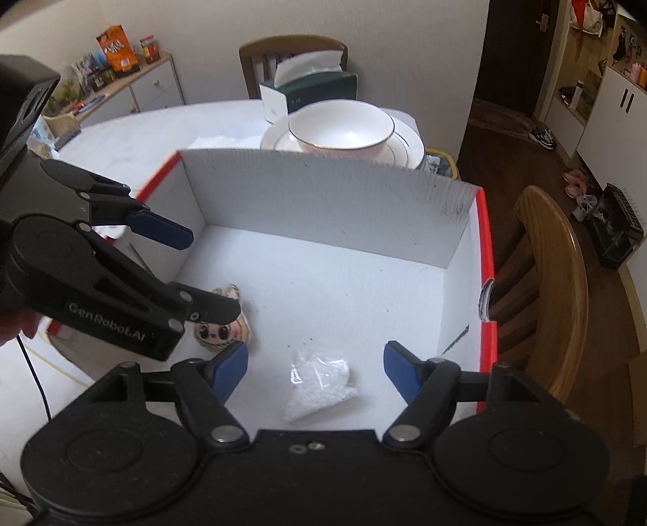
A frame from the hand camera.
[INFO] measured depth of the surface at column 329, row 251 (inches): 12.0
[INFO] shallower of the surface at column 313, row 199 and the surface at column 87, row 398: surface at column 87, row 398
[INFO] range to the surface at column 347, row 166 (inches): 9.0
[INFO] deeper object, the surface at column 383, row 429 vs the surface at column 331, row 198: surface at column 331, row 198
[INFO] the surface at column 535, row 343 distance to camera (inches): 10.7
